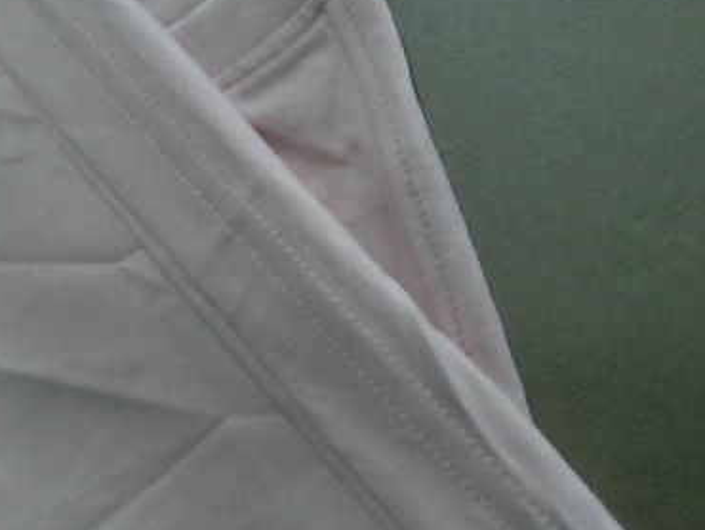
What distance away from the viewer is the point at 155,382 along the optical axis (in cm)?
17.6

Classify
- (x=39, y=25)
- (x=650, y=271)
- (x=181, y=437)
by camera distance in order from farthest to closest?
(x=39, y=25)
(x=181, y=437)
(x=650, y=271)

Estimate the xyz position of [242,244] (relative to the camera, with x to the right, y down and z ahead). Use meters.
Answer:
(-0.021, -0.004, 0.175)

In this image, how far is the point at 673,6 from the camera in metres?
0.160

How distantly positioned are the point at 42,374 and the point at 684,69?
13.9 cm

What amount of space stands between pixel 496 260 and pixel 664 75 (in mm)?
46

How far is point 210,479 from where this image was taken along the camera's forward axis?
16.9 centimetres

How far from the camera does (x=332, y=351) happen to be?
165 mm

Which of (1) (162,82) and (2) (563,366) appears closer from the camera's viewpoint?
(2) (563,366)

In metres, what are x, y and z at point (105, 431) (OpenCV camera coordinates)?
(-0.048, 0.033, 0.178)

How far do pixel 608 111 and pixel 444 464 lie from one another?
7.1 cm

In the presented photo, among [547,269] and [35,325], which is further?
[35,325]

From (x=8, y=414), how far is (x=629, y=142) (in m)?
0.133

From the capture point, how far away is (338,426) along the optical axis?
0.163 m

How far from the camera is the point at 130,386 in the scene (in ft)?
0.583

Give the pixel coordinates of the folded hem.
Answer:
[399, 452]

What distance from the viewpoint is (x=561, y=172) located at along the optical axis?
0.160m

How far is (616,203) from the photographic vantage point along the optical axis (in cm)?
15.6
